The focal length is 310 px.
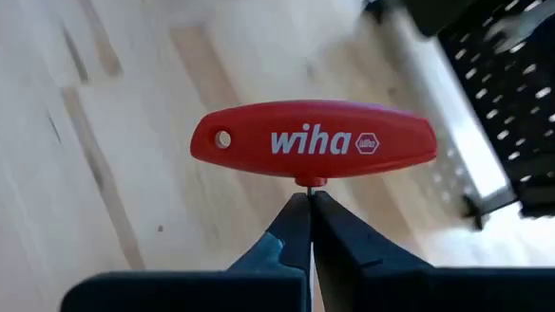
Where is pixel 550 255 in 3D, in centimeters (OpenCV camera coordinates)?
(31.9, 11.6, 35.2)

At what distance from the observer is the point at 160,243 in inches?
7.86

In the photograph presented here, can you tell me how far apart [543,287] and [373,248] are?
3.2 centimetres

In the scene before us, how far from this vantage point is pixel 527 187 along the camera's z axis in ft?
1.014

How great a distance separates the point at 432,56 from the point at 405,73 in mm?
65

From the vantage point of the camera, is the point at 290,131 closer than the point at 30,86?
Yes

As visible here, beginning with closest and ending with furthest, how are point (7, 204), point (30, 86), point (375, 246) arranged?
point (375, 246)
point (7, 204)
point (30, 86)

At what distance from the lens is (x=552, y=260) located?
1.149 ft

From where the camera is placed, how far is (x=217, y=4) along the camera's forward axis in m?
0.275

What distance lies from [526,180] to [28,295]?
1.374ft

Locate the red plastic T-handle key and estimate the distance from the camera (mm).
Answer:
[314,141], 90 mm

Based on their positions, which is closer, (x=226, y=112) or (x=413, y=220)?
(x=226, y=112)

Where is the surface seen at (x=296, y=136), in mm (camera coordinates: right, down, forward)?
(6, -6, 91)

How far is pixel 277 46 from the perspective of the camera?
286 millimetres

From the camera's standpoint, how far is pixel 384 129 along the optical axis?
89 mm

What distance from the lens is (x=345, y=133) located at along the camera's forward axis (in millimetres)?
89

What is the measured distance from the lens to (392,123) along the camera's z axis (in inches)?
3.50

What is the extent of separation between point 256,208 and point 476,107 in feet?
0.924
